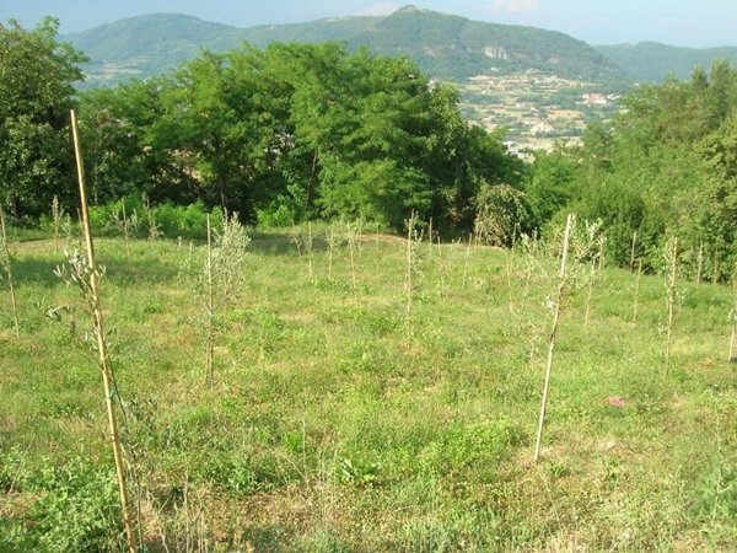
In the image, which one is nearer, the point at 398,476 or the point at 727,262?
the point at 398,476

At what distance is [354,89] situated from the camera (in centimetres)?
2909

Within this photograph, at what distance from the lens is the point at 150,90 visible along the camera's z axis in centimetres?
2933

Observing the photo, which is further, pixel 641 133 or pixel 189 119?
pixel 641 133

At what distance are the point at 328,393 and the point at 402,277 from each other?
32.2 feet

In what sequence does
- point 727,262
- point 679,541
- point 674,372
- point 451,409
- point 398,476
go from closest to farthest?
point 679,541
point 398,476
point 451,409
point 674,372
point 727,262

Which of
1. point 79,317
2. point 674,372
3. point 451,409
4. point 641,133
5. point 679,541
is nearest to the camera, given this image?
point 679,541

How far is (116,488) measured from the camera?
5.34 meters

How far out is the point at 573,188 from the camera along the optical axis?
33094 millimetres

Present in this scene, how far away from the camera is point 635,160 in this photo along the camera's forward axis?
3816 centimetres

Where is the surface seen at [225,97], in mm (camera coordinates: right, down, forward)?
(-6288, -7854, 28750)

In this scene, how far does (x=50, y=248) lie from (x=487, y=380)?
50.3ft

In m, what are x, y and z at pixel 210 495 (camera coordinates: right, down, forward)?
(-1.53, 2.13, 6.35)

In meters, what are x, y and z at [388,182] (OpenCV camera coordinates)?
(0.81, -3.75, 26.11)

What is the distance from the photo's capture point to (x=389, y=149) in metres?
26.9

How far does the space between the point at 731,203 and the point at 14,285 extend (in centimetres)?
2194

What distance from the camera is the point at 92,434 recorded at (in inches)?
297

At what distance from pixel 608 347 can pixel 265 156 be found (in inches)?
818

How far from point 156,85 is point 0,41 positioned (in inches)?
317

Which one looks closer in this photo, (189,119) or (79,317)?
(79,317)

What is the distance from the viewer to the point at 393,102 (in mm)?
27453

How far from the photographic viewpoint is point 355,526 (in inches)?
234

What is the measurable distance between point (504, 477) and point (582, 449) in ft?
4.43
